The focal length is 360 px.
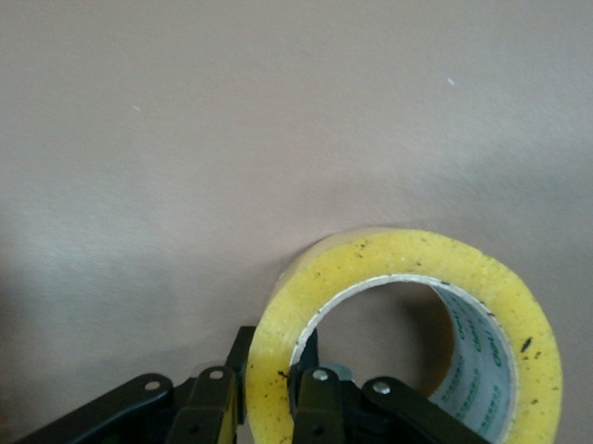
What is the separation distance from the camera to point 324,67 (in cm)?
17.4

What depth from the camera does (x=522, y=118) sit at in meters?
0.174

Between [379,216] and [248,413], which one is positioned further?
[379,216]

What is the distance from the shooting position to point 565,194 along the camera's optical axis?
174mm

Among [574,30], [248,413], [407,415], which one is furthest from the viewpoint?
[574,30]

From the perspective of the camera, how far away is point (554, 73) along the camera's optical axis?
0.174 m

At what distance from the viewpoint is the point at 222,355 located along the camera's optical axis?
0.176 metres

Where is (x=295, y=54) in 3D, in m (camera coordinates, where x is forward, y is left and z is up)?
(0.174, 0.002, 0.084)

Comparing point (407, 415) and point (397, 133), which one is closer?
point (407, 415)

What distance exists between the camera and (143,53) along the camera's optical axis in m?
0.175

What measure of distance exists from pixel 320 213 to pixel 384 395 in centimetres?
9.0

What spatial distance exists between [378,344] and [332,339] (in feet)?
0.074

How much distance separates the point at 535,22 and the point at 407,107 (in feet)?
0.245

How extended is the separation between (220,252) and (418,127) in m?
0.114

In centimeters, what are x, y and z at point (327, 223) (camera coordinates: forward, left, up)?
(17.5, -1.4, 0.1)

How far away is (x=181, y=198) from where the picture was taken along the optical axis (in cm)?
17.5

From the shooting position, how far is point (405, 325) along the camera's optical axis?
17.4cm

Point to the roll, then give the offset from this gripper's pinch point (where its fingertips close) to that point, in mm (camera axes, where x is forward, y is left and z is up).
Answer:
[409,324], offset (10, -64, 15)
